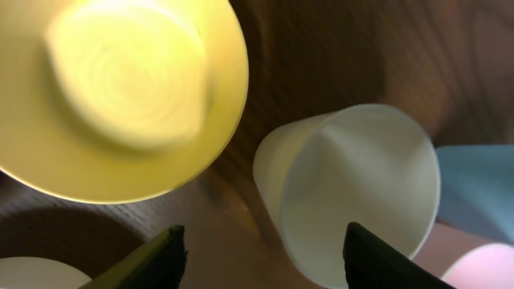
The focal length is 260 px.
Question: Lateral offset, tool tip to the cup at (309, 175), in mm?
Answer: 36 right

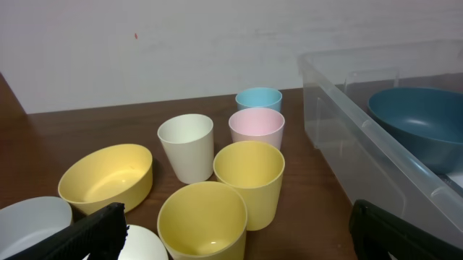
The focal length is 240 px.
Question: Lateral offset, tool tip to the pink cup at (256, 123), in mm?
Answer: 35 right

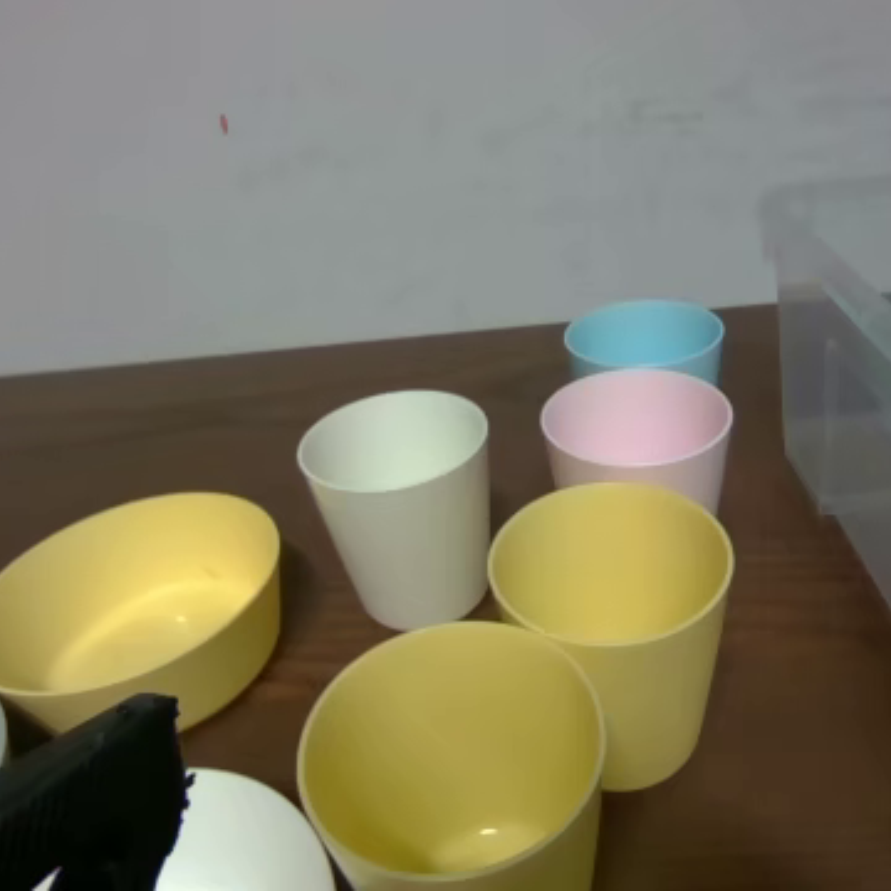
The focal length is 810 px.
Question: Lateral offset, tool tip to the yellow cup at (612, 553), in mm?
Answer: 23 right

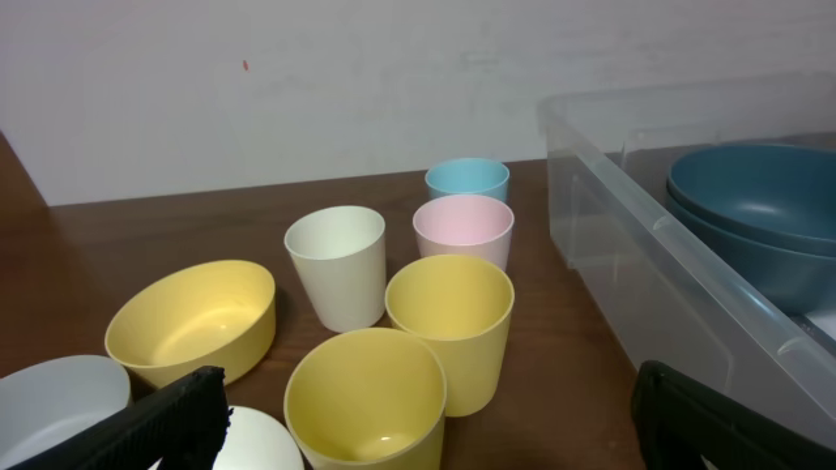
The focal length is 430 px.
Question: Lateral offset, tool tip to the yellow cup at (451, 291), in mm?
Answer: 21 right

